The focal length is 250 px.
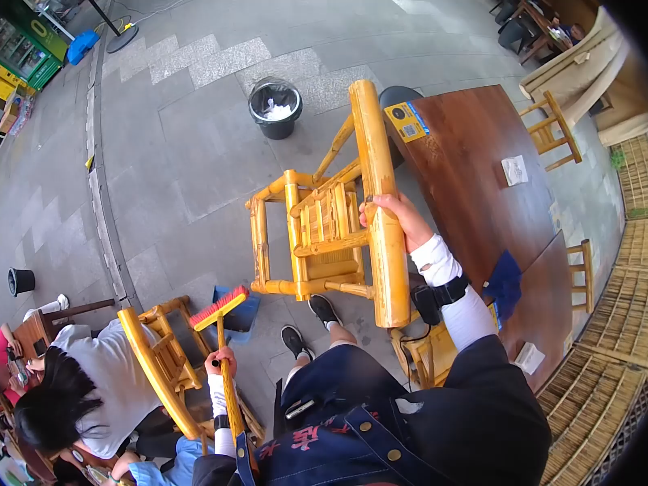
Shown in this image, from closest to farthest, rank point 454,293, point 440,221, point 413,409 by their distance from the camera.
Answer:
1. point 413,409
2. point 454,293
3. point 440,221

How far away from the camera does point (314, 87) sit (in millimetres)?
1416

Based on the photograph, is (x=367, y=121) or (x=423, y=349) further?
(x=423, y=349)

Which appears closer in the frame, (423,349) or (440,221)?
(440,221)

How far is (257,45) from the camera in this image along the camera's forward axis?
4.496ft

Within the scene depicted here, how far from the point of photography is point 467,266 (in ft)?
2.254

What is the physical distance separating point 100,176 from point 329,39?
6.390 feet

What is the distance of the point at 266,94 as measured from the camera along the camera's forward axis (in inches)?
44.98

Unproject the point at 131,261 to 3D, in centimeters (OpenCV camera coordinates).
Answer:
(-119.2, 11.9, 121.6)

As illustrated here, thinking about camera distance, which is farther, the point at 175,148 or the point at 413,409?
the point at 175,148

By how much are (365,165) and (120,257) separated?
160.0cm

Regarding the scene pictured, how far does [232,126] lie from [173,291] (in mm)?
1070

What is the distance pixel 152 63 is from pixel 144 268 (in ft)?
5.465

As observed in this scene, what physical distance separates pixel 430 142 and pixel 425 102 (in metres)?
0.157

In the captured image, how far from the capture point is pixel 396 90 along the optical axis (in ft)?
3.255

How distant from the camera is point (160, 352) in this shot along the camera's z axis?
0.656 m

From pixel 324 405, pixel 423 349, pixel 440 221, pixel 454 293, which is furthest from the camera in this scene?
pixel 423 349

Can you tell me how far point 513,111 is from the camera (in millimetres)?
729

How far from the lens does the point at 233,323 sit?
113.7cm

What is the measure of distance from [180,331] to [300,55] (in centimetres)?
205.1

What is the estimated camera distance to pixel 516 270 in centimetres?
68.6

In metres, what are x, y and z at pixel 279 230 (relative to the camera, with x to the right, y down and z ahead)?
(-0.273, -0.075, 1.506)

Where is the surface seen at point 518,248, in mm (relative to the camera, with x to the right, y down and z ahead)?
(728, 21, 723)
